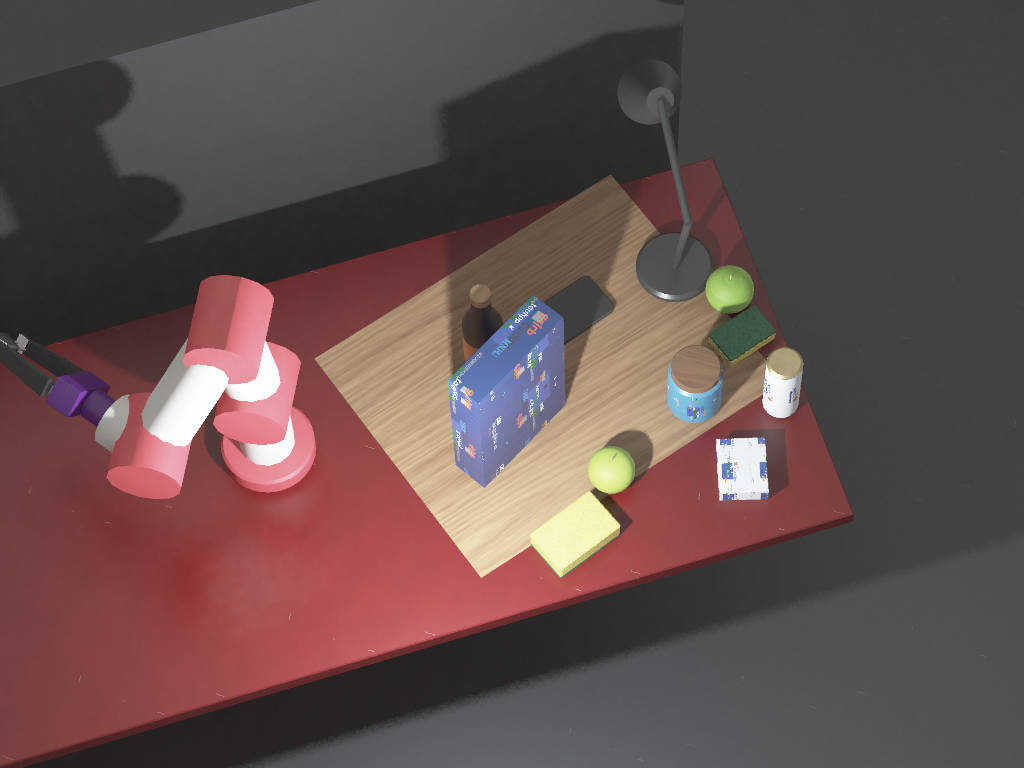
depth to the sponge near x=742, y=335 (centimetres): 476
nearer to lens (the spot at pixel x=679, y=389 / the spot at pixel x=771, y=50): spot at pixel x=679, y=389
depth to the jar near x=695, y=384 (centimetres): 463
